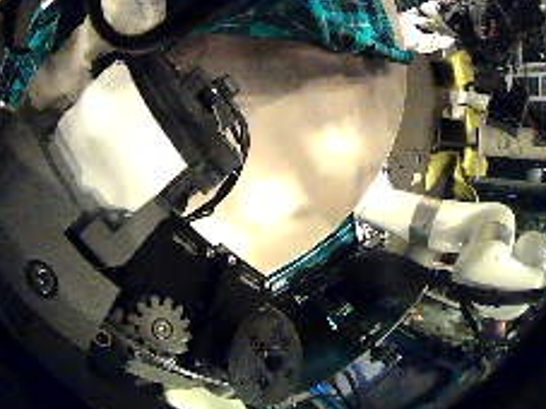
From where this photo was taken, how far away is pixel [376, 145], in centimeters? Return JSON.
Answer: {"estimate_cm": 27.7}
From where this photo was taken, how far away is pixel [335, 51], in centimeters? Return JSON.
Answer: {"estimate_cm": 17.7}
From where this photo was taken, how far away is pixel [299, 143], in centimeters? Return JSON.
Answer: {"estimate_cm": 21.0}
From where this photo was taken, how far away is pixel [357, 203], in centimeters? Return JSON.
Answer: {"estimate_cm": 29.8}
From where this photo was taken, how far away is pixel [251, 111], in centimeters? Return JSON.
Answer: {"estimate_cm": 17.1}
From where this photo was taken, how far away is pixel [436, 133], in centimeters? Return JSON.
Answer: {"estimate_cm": 197.9}
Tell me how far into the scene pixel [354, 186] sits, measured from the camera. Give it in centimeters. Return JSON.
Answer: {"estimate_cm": 28.1}
